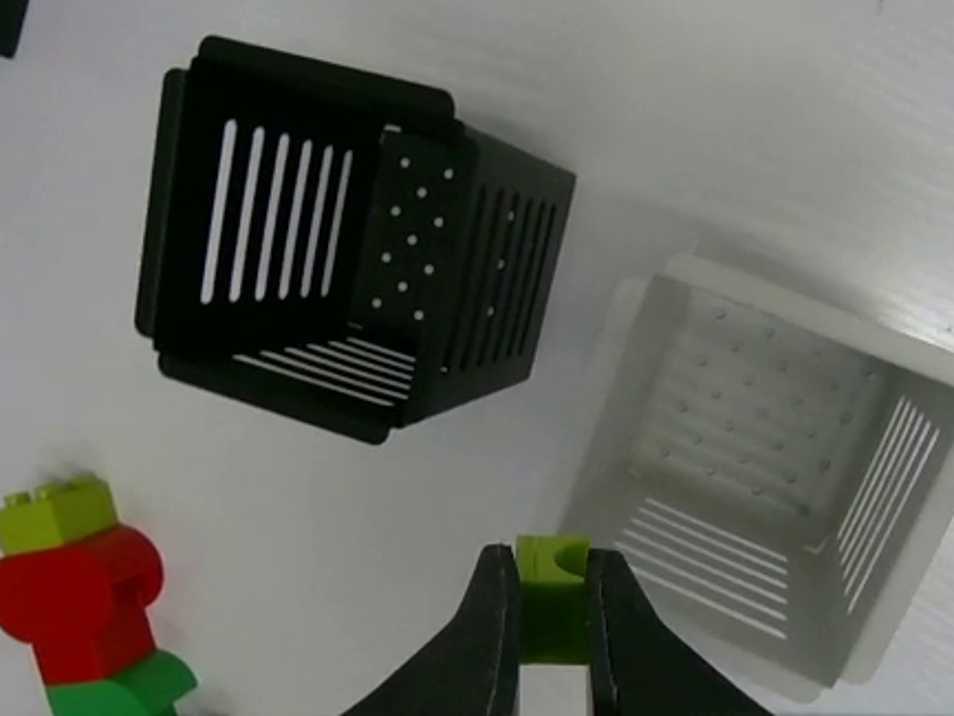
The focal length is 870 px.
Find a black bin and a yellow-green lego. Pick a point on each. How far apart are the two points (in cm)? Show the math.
Black bin: pixel (349, 261), depth ≈ 31.2 cm
Yellow-green lego: pixel (64, 512), depth ≈ 34.5 cm
Gap in the image plane ≈ 15.5 cm
Depth gap = 34.5 - 31.2 = 3.3 cm
Straight-line distance = √(gap in the image plane² + depth gap²) = √(15.5² + 3.3²) = 15.8 cm
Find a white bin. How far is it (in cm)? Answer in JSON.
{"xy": [774, 468], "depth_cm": 29.5}
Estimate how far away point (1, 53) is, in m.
0.338
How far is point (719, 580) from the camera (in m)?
0.238
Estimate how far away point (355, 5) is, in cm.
30.6
